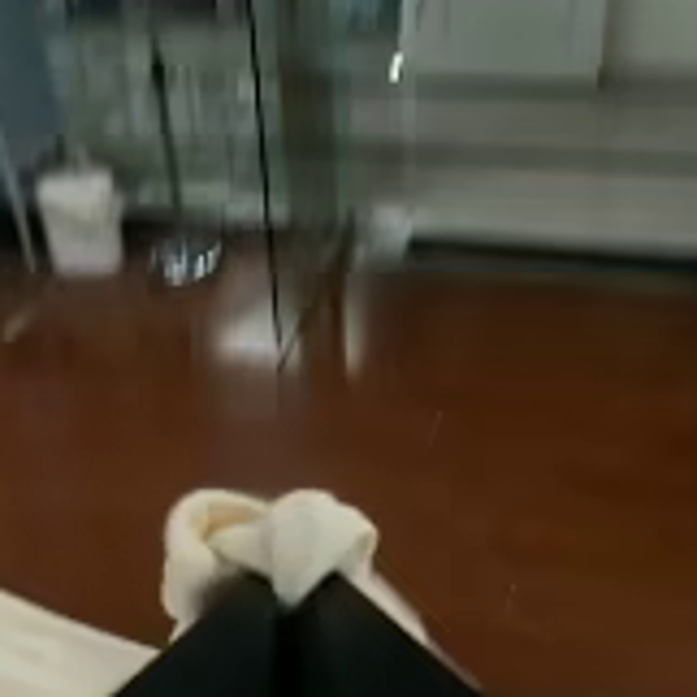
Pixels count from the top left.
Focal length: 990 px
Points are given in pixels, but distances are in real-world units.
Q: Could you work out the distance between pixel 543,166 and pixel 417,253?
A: 0.58 m
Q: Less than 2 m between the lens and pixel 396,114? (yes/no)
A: no
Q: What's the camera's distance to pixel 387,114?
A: 4.04 m
